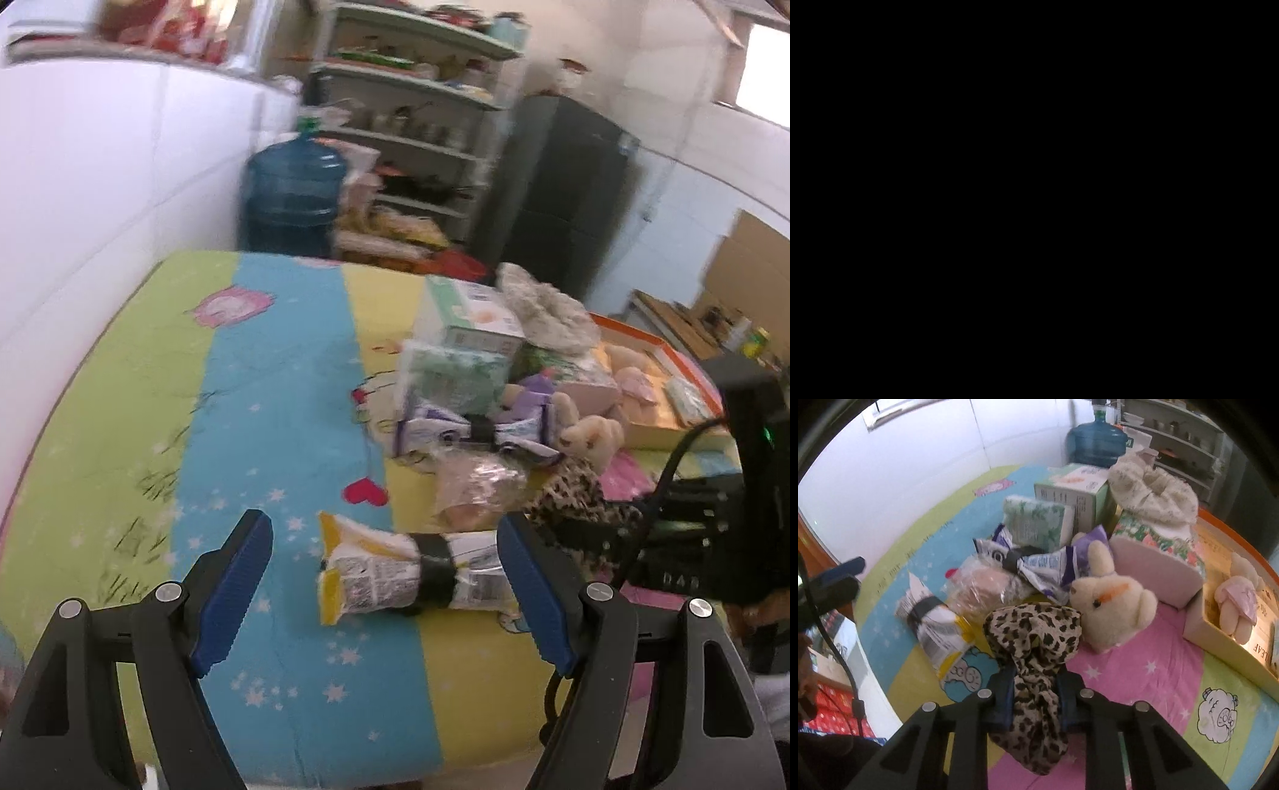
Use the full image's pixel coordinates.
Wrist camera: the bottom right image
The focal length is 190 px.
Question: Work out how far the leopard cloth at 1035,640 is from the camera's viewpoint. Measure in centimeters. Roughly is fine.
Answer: 10 cm

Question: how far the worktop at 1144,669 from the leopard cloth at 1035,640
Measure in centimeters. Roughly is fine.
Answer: 9 cm

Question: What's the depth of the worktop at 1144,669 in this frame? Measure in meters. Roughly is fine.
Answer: 0.12 m

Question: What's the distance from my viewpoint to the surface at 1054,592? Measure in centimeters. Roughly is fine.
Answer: 13 cm

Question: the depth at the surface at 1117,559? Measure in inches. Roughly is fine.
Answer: 5 in

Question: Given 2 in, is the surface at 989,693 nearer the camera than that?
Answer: nope

